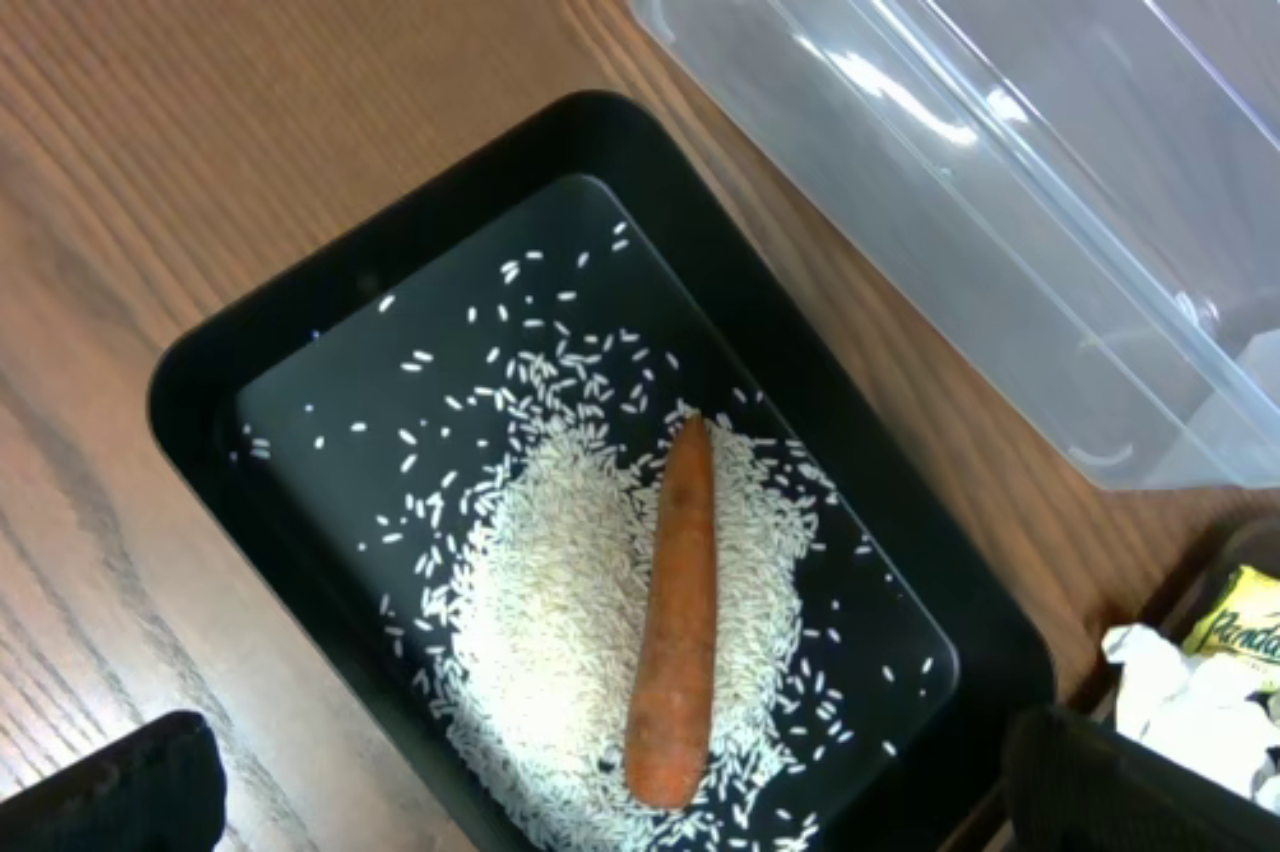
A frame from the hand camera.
Longest side of the carrot — how long? [mm] Use a full sentence.
The longest measurement of the carrot is around 130 mm.
will need to grip the carrot, how wide is it
[mm] Use a full sentence.
Width-wise, the carrot comes in at 22 mm.
Looking at this photo, is the black tray or the carrot farther from where the picture was taken? Use a full sentence.
Between the black tray and the carrot, the greater distance from the camera belongs to the black tray.
Say how far the carrot at pixel (x=671, y=700) is from the black tray at pixel (x=582, y=182). [mm] Use a full sentence.
Taking depth into account, the carrot at pixel (x=671, y=700) and the black tray at pixel (x=582, y=182) are 186 mm apart.
